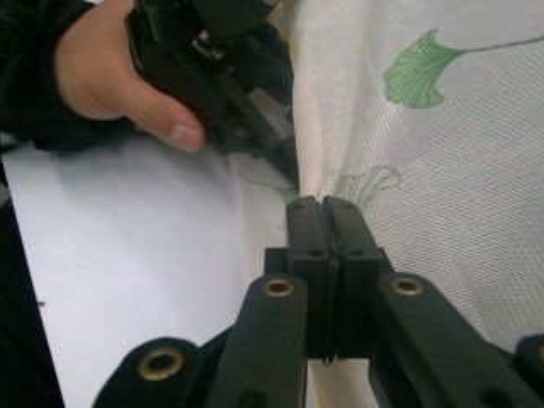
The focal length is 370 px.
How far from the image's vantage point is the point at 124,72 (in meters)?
0.19

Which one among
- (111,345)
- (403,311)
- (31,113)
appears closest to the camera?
(403,311)

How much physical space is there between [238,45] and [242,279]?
13.1 cm

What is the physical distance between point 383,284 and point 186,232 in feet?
0.57

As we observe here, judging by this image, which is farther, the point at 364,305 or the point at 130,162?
the point at 130,162

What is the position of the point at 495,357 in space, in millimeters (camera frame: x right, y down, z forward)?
(32, 22, 52)

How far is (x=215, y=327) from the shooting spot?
194 millimetres

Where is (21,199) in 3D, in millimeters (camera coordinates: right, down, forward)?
(-159, -3, 240)

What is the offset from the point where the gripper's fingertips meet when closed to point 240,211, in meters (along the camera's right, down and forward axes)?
(-0.033, -0.002, 0.123)

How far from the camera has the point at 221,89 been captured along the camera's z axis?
192mm

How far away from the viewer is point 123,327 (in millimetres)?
191

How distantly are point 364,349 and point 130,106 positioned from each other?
0.564ft

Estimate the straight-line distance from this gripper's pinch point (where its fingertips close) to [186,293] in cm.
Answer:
11.8

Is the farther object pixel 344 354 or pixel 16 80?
pixel 16 80

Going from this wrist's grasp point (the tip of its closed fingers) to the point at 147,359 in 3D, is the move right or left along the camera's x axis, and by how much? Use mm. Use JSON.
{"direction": "left", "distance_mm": 33}

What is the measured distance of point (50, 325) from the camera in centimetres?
18.9

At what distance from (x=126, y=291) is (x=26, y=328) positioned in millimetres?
151

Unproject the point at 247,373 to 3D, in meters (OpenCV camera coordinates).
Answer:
(-0.003, 0.024, 0.052)

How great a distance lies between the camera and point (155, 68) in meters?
0.18

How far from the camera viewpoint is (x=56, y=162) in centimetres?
26.1

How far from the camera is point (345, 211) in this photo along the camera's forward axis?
10.4cm

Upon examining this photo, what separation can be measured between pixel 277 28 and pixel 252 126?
6.4 centimetres

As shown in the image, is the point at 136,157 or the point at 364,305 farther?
the point at 136,157

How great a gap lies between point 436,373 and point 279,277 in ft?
0.11

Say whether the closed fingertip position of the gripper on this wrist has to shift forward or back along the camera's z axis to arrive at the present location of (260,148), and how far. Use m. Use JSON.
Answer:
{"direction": "forward", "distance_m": 0.105}

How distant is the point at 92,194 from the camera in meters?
0.24

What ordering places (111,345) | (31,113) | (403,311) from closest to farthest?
(403,311) < (111,345) < (31,113)
